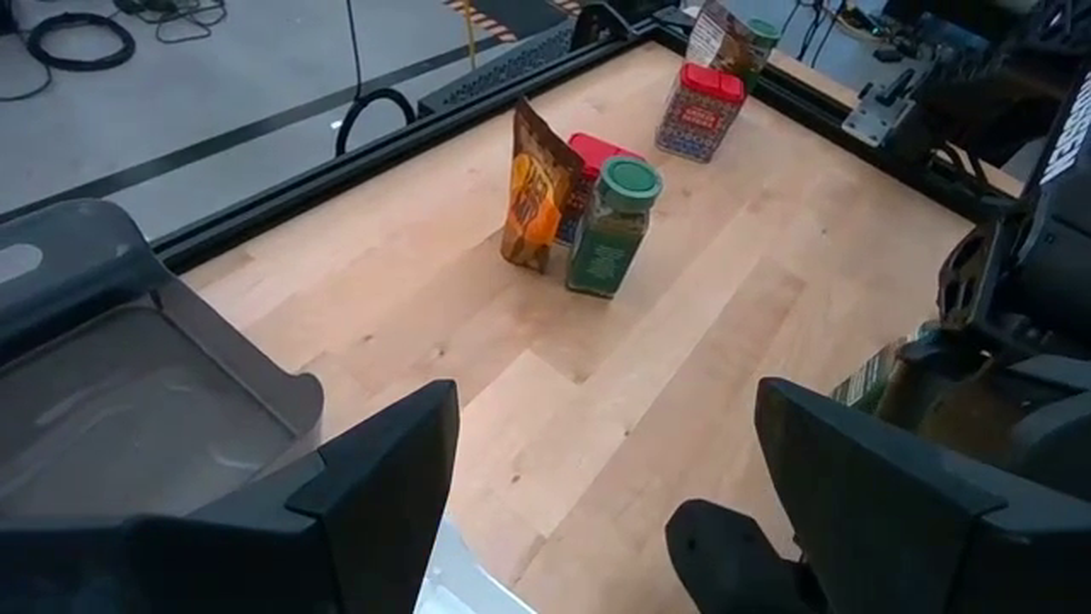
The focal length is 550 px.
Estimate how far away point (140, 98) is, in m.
1.775
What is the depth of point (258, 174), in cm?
167.4
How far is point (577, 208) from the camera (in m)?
0.442
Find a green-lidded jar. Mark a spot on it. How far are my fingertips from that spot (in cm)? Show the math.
Where the fingertips would meet: at (601, 409), depth ≈ 11.0 cm
Green-lidded jar: at (616, 220), depth ≈ 38.1 cm
Ahead = object depth − fingertip depth = 38.1 − 11.0 = 27.1 cm
Right of the fingertips ≈ 3.6 cm
Down from the fingertips ≈ -8.2 cm
Straight-line distance = √(ahead² + right² + down²) = √(27.1² + 3.6² + (-8.2)²) = 28.5 cm
